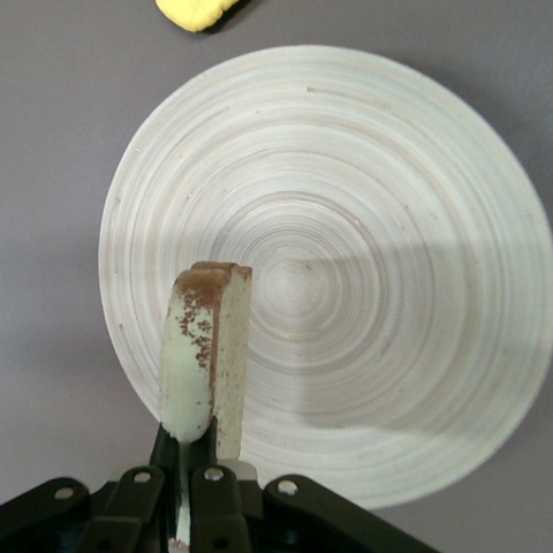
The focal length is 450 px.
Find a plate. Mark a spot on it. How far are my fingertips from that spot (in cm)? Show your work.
Where the fingertips would meet: pixel (188, 440), depth ≈ 16.4 cm
Plate: pixel (387, 230), depth ≈ 26.8 cm
Ahead = object depth − fingertip depth = 26.8 − 16.4 = 10.4 cm
Right of the fingertips ≈ 11.3 cm
Down from the fingertips ≈ -8.8 cm
Distance = √(ahead² + right² + down²) = √(10.4² + 11.3² + (-8.8)²) = 17.7 cm
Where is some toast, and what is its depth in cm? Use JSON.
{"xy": [209, 346], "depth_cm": 13.9}
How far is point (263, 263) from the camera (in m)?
0.308
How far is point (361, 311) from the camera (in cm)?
28.5
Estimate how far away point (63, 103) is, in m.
0.391
